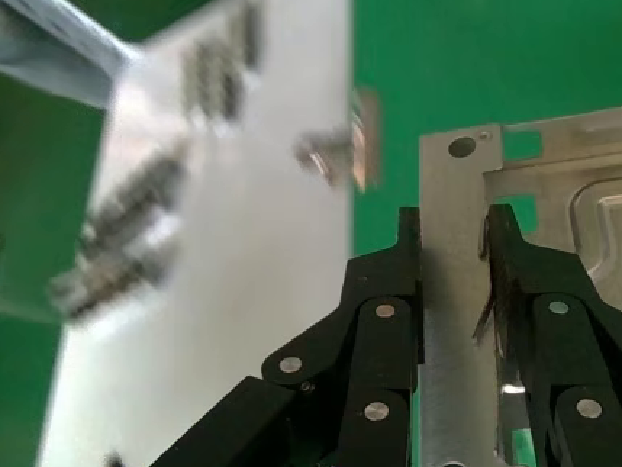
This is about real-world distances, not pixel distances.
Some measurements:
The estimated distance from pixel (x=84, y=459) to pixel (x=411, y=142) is 0.43 m.
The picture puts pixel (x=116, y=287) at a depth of 0.68 m.
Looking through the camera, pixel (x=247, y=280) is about 0.58 m away.
